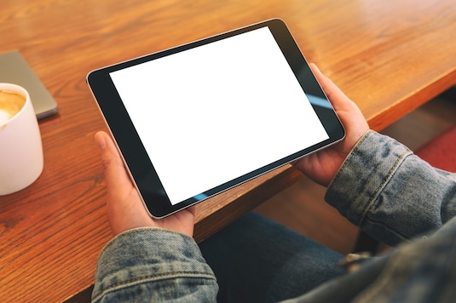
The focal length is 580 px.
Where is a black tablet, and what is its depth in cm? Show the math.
Location: (212, 114)
Endpoints: (112, 134), (322, 91)
Size in pixels = sqrt((322 - 112)**2 + (134 - 91)**2) = 214 px
Actual size ~ 20.4 cm
Distance = focal length * actual size / size in pixels = 580 * 20.4 / 214 = 55.3 cm
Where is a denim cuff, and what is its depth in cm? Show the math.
Location: (147, 260)
Endpoints: (96, 269), (200, 252)
Size in pixels = sqrt((200 - 96)**2 + (269 - 252)**2) = 105 px
Actual size ~ 8.8 cm
Distance = focal length * actual size / size in pixels = 580 * 8.8 / 105 = 48.6 cm
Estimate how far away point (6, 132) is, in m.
0.505
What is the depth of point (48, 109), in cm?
63.3
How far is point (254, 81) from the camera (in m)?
0.574
